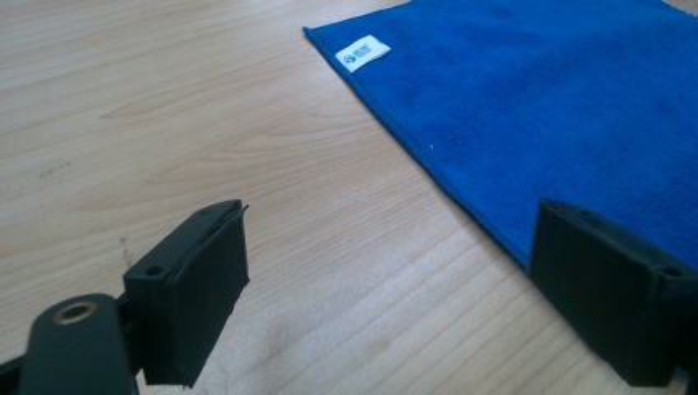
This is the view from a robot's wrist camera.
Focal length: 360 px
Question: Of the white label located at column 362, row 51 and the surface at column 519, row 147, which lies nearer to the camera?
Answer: the surface at column 519, row 147

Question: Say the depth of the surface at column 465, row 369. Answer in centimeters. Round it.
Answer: ~14 cm

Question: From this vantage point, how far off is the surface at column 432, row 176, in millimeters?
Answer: ~190 mm

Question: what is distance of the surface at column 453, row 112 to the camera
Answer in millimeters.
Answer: ~214 mm

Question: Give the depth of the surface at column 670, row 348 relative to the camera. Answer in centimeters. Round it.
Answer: ~6 cm

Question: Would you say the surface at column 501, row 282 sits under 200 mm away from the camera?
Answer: yes

